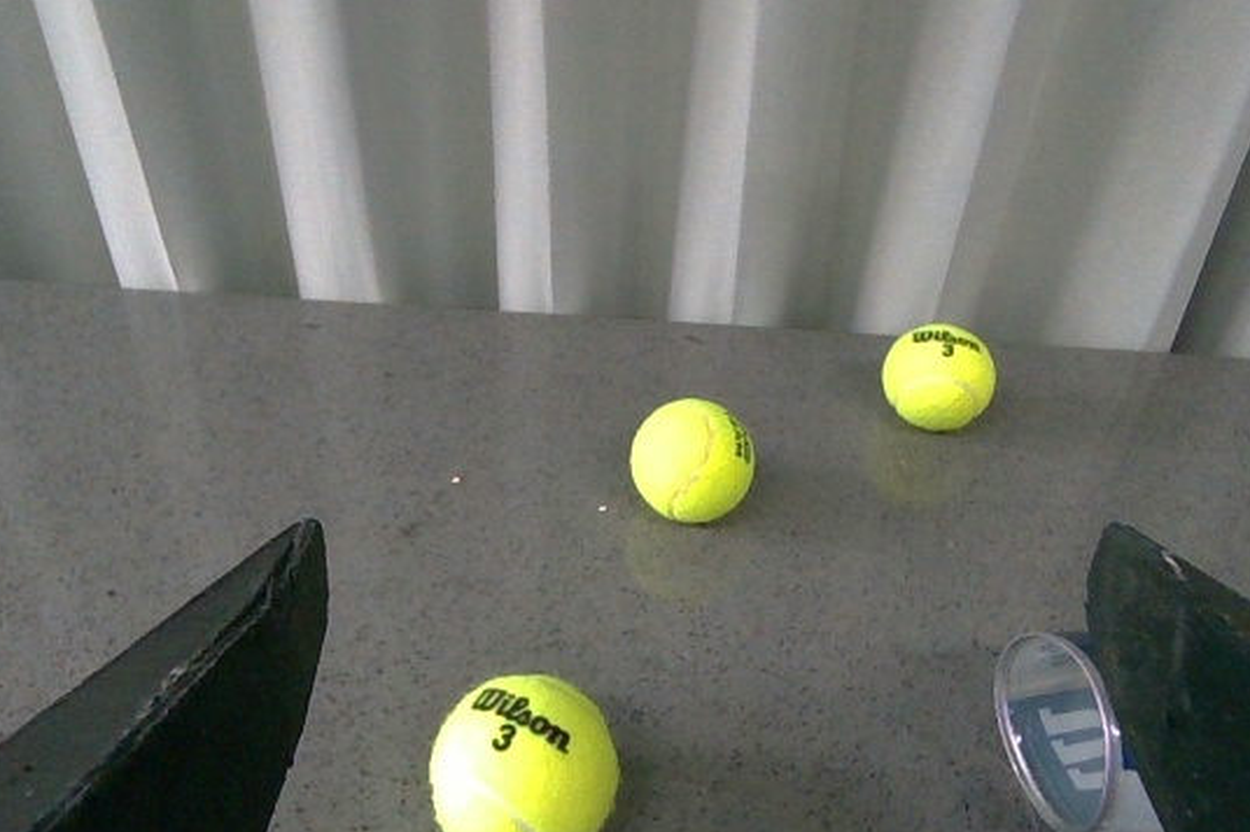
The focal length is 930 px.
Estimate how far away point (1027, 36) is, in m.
0.59
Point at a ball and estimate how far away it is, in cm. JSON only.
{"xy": [525, 770], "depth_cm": 31.4}
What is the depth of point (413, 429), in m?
0.58
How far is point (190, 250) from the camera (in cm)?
70.7
